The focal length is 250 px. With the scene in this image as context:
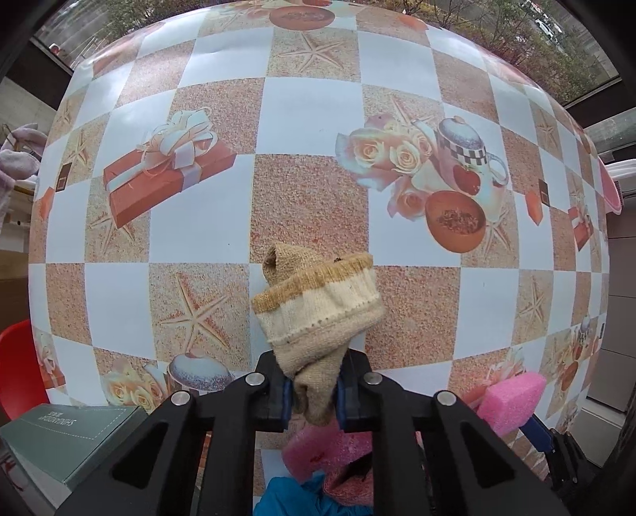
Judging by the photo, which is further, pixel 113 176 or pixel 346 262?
pixel 113 176

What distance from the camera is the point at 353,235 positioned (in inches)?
5.20

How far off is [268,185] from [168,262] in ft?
0.241

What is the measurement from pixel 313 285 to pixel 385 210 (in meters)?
0.077

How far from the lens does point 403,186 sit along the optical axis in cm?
13.3

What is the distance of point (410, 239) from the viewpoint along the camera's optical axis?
13.4cm

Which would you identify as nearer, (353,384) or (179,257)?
(353,384)

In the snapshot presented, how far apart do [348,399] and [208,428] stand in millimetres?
49

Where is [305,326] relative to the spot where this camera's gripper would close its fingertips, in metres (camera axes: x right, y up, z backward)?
(-0.002, 0.017, 0.053)

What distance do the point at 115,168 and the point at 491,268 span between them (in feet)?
0.902

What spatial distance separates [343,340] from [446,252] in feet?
0.330

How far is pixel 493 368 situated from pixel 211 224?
224 mm

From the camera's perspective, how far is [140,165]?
120 mm

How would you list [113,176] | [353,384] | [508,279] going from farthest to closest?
[508,279] > [113,176] > [353,384]

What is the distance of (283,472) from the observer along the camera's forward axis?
5.20 inches

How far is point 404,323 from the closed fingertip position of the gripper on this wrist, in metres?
0.055

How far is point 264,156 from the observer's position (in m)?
0.127

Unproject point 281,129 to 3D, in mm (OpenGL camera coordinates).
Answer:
(-18, 84, -127)

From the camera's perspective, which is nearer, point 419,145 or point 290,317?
point 290,317

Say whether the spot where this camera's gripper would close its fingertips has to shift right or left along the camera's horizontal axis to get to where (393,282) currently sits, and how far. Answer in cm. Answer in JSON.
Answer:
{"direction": "right", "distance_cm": 4.7}

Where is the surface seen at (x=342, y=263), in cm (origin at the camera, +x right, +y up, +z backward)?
(1.1, 0.3, -8.9)

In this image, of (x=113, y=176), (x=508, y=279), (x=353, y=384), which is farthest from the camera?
(x=508, y=279)

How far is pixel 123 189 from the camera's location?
0.394 ft

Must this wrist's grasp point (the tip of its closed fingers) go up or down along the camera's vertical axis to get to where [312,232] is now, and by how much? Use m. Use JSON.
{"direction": "up", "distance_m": 0.055}

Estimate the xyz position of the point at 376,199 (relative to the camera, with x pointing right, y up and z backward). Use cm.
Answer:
(3.7, 4.1, -13.2)

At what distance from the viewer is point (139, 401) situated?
125mm

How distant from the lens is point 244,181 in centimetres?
12.7
